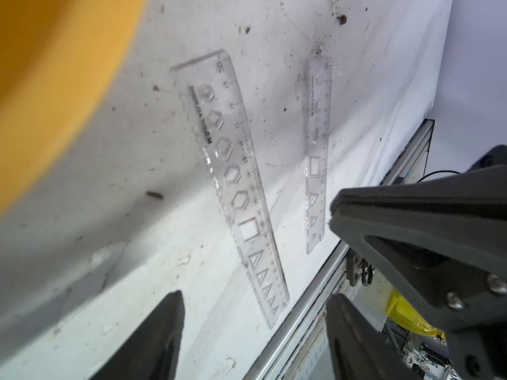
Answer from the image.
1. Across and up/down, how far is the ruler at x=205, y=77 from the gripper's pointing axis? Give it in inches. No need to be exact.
Left by 1 in, then up by 3 in.
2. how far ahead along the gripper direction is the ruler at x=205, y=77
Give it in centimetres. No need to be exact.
5 cm.
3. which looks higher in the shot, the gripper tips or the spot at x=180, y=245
The spot at x=180, y=245.
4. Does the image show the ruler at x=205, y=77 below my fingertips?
No.
